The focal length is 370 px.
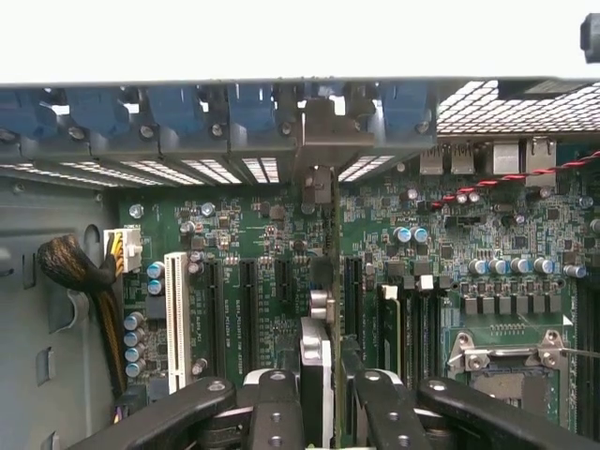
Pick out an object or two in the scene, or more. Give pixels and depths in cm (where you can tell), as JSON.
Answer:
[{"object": "gpu", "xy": [316, 349]}, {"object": "CPU socket", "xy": [507, 357], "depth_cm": 22.2}, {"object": "green motherboard", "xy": [262, 234], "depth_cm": 21.8}]

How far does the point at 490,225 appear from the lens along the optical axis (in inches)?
8.76

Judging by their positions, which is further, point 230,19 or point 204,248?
point 204,248

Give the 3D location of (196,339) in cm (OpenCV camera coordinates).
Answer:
(-6.1, 6.5, 21.8)

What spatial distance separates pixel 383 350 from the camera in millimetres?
213

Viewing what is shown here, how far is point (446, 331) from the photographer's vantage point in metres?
0.223

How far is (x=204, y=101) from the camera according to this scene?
104 mm

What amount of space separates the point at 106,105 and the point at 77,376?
150 millimetres

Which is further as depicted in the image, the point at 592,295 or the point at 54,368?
the point at 592,295

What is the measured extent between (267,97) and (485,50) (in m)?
0.051

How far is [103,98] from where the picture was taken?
0.304 ft

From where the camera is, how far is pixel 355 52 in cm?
6.8

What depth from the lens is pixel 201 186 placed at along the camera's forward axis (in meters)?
0.215

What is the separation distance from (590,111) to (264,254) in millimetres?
168

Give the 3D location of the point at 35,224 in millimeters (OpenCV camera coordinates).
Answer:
(-111, -2, 154)

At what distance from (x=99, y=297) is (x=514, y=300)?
23.6 cm

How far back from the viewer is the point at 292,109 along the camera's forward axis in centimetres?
10.8
